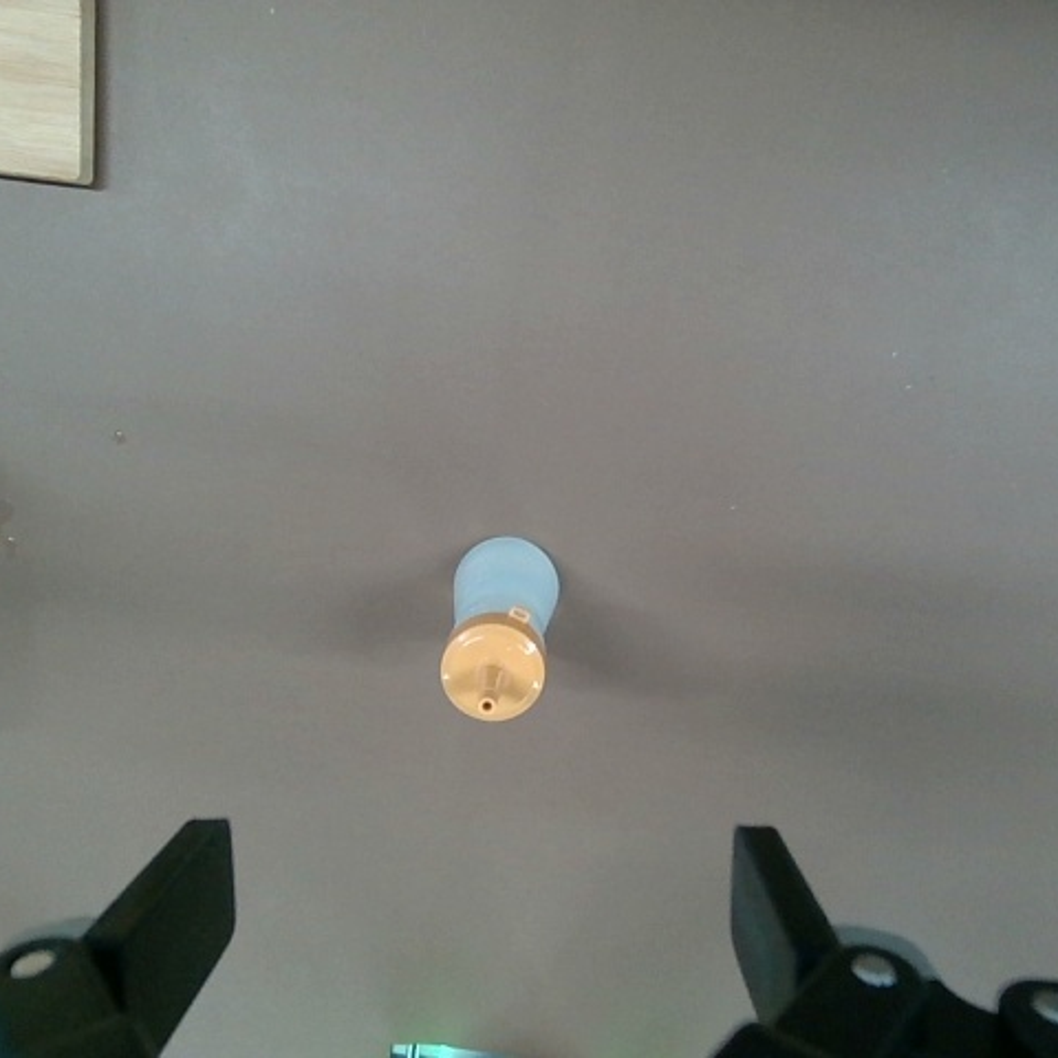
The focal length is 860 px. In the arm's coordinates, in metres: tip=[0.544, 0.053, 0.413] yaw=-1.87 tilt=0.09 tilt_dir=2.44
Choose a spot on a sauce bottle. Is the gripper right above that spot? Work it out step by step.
Sauce bottle: at (497, 629)
Where the gripper would land: (545, 498)
Gap right in the image ≈ -0.021 m
Gap up in the image ≈ -0.040 m
Image right, in the arm's axes = (cos(yaw), sin(yaw)) = (cos(-1.87), sin(-1.87)) = (-0.295, -0.956)
Image up, in the arm's axes = (-sin(yaw), cos(yaw)) = (0.956, -0.295)
Move = gap right * image right + gap up * image up = -0.021 * (-0.295, -0.956) + (-0.040) * (0.956, -0.295) = (-0.032, 0.032) m
New position = tip + move = (0.544, 0.053) + (-0.032, 0.032) = (0.512, 0.085) m
Length of the move = sqrt((-0.032)^2 + 0.032^2) = 0.045 m
Lined up (within 0.02 m)? 0.045 >= 0.02, so no
